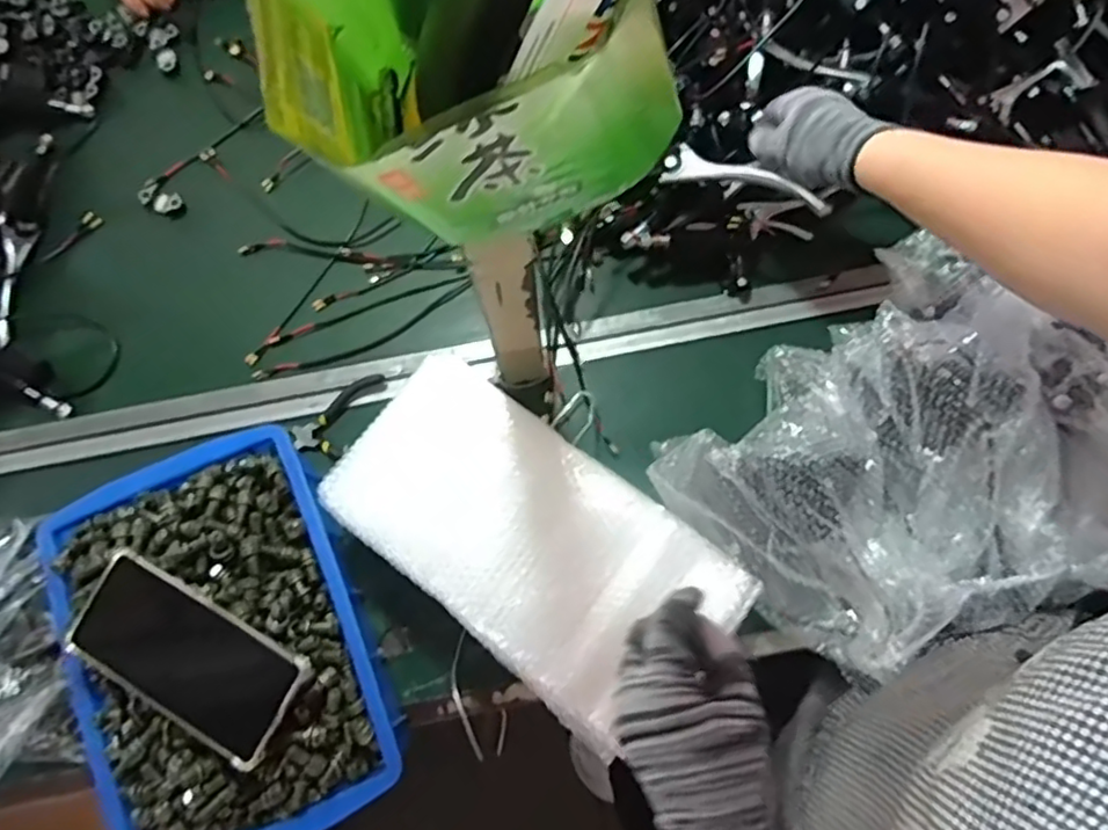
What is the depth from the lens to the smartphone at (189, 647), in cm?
48.6
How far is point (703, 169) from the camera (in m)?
0.578
